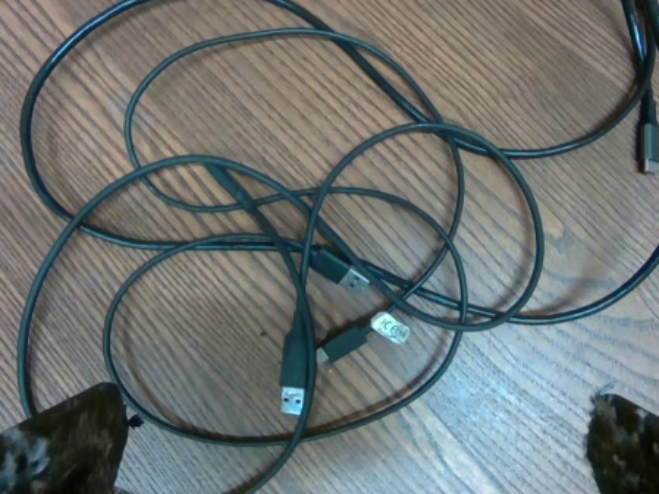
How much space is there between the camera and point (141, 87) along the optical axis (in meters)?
0.264

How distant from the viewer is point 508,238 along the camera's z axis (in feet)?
0.833

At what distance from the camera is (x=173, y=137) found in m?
0.266

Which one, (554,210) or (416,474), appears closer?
(416,474)

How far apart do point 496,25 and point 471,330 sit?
181 mm

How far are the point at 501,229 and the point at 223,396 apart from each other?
6.67 inches

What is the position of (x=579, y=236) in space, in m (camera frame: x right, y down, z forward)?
(0.138, -0.006, 0.254)

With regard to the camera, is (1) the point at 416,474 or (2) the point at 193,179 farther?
(2) the point at 193,179

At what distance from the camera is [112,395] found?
95 mm

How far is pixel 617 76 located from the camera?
10.65 inches

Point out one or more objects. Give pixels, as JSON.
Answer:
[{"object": "tangled USB cables", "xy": [341, 267]}]

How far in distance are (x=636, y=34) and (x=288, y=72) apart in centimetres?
20.6

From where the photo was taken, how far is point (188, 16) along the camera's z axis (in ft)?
0.912

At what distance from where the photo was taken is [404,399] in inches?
9.34

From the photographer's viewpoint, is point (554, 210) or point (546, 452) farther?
point (554, 210)

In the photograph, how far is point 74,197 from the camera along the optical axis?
0.854ft

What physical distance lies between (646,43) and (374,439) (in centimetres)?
27.4

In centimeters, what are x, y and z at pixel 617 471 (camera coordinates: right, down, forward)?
(5.2, 4.1, 8.2)
